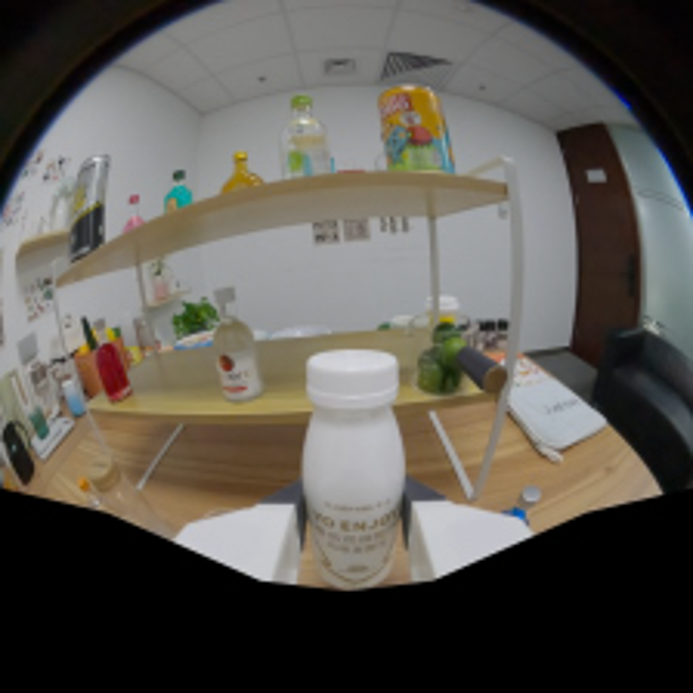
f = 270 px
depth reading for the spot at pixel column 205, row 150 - 152.6 centimetres
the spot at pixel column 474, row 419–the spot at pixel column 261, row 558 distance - 43.8 centimetres
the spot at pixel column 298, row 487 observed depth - 11.2 centimetres
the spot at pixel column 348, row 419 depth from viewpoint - 9.2 centimetres
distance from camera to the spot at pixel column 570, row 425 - 31.1 centimetres
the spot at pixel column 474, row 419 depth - 41.5 centimetres
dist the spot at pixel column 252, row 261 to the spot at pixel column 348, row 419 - 206.2 centimetres
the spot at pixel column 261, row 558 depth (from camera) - 5.5 centimetres
